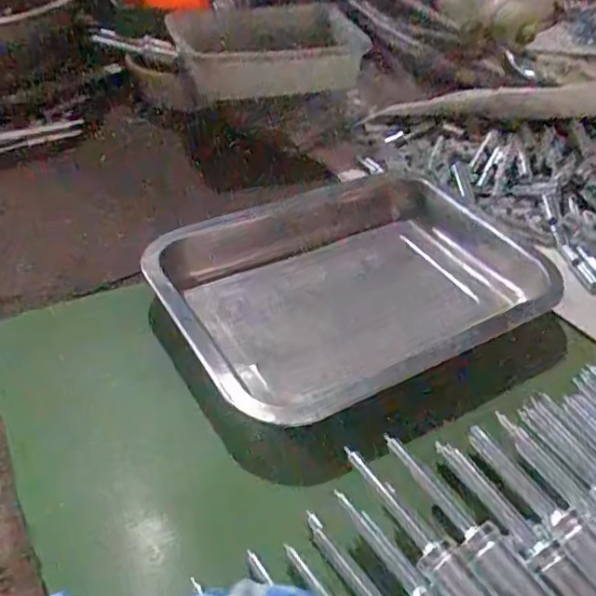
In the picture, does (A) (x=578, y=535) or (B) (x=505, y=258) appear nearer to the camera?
(A) (x=578, y=535)

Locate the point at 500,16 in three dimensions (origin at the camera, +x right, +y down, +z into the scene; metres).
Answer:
(0.247, -0.344, 0.760)

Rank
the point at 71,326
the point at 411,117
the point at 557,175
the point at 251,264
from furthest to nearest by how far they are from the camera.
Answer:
the point at 411,117 → the point at 557,175 → the point at 251,264 → the point at 71,326

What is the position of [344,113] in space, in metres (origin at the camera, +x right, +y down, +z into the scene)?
(0.045, -0.180, 0.605)

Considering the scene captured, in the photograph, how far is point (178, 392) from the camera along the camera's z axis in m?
0.466

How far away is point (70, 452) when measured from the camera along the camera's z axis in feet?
1.536

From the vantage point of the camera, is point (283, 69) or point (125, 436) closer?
point (125, 436)

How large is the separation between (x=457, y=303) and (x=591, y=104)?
246 mm

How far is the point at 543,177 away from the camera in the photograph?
53.8 cm

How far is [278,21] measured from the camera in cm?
60.1

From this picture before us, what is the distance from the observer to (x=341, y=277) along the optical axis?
18.37 inches

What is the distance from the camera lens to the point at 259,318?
431 millimetres

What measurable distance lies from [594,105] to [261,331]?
0.376m

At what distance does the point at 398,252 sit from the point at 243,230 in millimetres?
127

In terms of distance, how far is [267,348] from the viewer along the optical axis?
0.413 m

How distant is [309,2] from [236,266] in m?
0.306

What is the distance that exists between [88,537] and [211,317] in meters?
0.205

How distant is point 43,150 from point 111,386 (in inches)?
10.82

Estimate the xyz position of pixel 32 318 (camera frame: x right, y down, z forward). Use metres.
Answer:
(-0.178, 0.014, 0.416)

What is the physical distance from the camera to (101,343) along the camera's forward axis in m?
0.434

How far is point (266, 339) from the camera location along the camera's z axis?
1.373 ft

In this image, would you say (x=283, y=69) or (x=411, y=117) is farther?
(x=411, y=117)

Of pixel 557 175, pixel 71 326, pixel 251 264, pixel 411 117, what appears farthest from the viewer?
pixel 411 117
